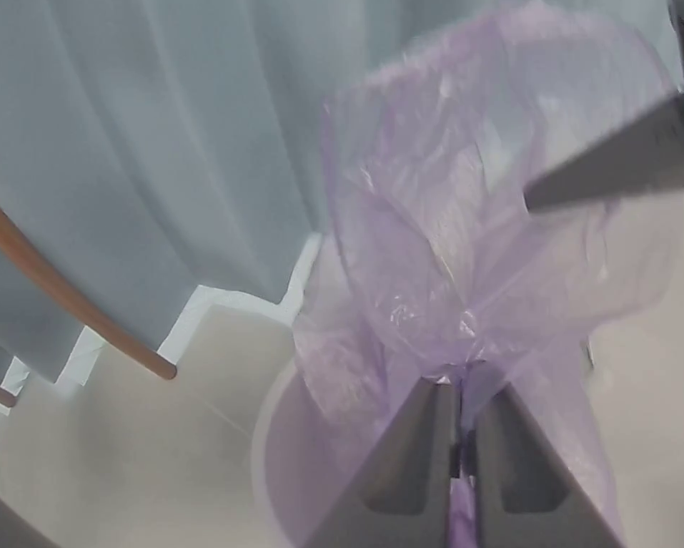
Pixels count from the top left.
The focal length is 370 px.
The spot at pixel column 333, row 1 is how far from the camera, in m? 0.287m
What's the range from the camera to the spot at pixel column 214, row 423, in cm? 53.1cm
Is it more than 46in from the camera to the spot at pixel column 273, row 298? No
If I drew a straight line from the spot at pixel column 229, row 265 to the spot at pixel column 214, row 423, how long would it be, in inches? 8.7in
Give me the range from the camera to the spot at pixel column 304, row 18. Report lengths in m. 0.307m
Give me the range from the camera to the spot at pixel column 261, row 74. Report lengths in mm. 379mm
